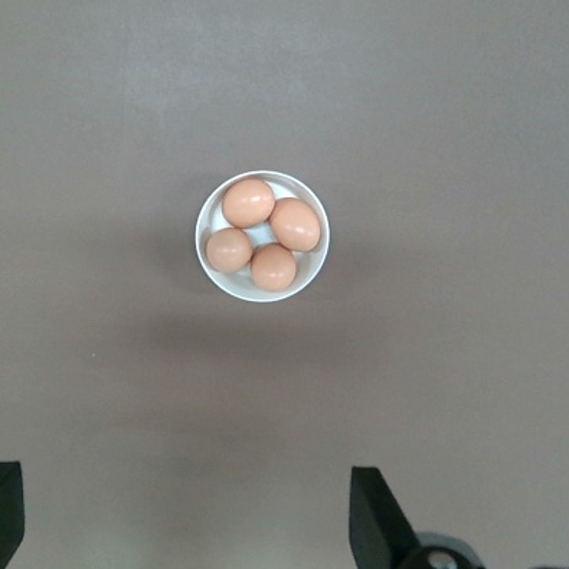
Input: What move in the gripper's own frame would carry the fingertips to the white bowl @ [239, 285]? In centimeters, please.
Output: 2.5 centimeters right, 0.8 centimeters up, 35.3 centimeters forward
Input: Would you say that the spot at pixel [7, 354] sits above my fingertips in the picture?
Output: Yes
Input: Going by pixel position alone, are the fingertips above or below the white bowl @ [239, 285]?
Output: Below
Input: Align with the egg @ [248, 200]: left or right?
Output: Right
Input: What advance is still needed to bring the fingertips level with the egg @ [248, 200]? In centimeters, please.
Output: 33.8 centimeters
